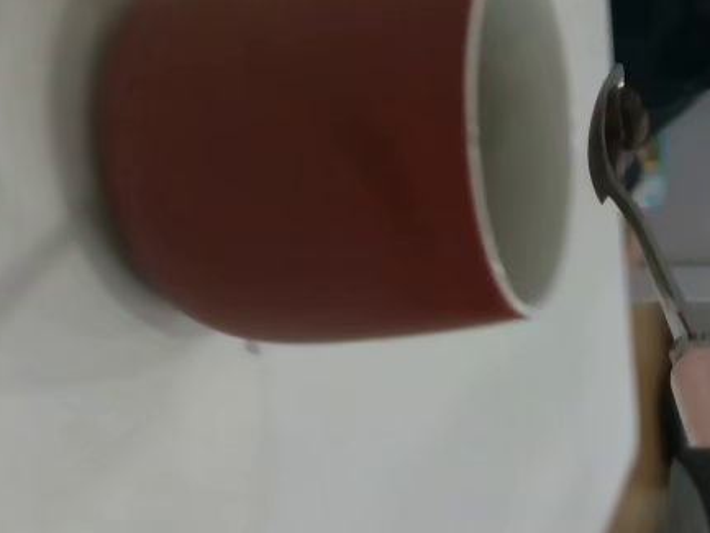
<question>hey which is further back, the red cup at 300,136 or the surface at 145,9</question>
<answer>the surface at 145,9</answer>
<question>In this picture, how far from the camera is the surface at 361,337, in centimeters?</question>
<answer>22 centimeters</answer>
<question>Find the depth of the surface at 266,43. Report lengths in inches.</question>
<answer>8 inches</answer>
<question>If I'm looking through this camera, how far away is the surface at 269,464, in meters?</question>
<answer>0.29 meters</answer>
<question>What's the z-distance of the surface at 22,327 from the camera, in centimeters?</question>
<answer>21 centimeters</answer>
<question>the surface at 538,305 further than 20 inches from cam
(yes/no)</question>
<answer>no</answer>
